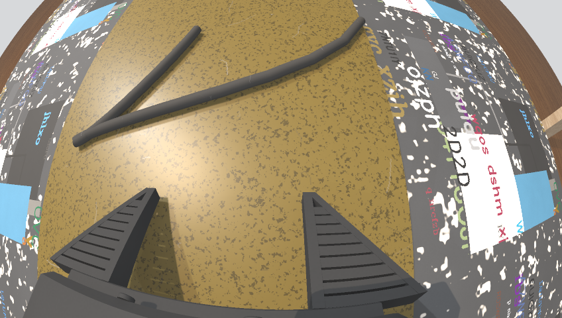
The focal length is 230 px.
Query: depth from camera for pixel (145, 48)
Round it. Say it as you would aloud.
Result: Five inches.
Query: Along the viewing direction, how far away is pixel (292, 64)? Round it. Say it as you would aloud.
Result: Five inches.
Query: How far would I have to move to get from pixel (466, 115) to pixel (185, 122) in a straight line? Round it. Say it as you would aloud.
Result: Seven inches.
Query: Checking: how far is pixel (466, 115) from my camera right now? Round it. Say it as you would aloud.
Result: Five inches.
